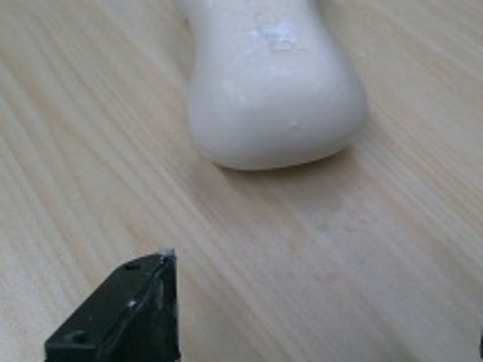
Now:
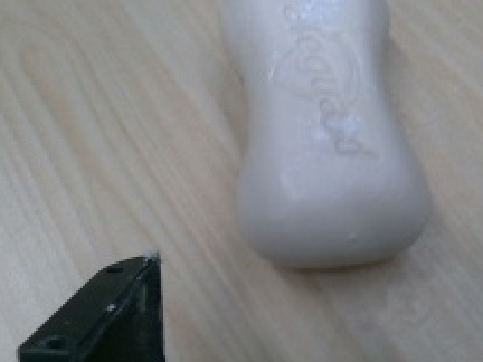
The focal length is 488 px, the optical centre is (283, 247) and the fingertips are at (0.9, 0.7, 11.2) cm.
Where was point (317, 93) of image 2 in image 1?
[252, 9]
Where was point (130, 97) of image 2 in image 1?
[87, 55]
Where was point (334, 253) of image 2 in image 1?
[279, 146]
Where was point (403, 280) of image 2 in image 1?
[353, 184]
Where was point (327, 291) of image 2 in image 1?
[280, 197]
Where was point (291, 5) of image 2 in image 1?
out of view
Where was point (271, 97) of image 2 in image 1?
[212, 17]
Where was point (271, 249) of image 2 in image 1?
[220, 147]
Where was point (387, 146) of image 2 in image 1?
[319, 43]
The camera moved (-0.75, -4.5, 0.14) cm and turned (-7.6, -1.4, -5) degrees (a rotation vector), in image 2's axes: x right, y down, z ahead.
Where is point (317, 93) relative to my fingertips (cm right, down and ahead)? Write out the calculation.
In image 1: (252, 9)
Lens distortion: small
With the camera's turn undone = (252, 9) rotated by (7.6, 1.4, 5) degrees = (287, -78)
Disparity in y = -78 - 93 = -171 px
Pixels from centre = -78 - 247 = -325 px
Depth = (focal length * move down - pixels from centre * move ahead) / disparity = (488 * (-4.5) - (-325) * 0.14) / (-171) = (-2196 - (-45.5)) / (-171) = -2150.5 / (-171) = 12.6 cm
Right of the camera = (x - centre x) * depth / focal length = (317 - 283) * 12.6 / 488 = 0.9 cm
Down from the camera = (y - centre y) * depth / focal length = (93 - 247) * 12.6 / 488 = -4.0 cm
From the fingertips = (right, down, depth) - fingertips = (0.9, -4.0, 12.6) - (0.9, 0.7, 11.2) = (0.0, -4.7, 1.4) cm
If I closed now, would that point be between the fingertips? no
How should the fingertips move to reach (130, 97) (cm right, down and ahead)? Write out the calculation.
In image 1: (87, 55)
Lens distortion: small
With the camera's turn undone = (87, 55) rotated by (7.6, 1.4, 5) degrees = (109, -39)
Disparity in y = -39 - 97 = -136 px
Pixels from centre = -39 - 247 = -286 px
Depth = (focal length * move down - pixels from centre * move ahead) / disparity = (488 * (-4.5) - (-286) * 0.14) / (-136) = (-2196 - (-40.04)) / (-136) = -2155.96 / (-136) = 15.9 cm
Right of the camera = (x - centre x) * depth / focal length = (130 - 283) * 15.9 / 488 = -5.0 cm
Down from the camera = (y - centre y) * depth / focal length = (97 - 247) * 15.9 / 488 = -4.9 cm
From the fingertips = (right, down, depth) - fingertips = (-5.0, -4.9, 15.9) - (0.9, 0.7, 11.2) = (-5.9, -5.6, 4.7) cm
If I closed now, would that point be between the fingertips? no
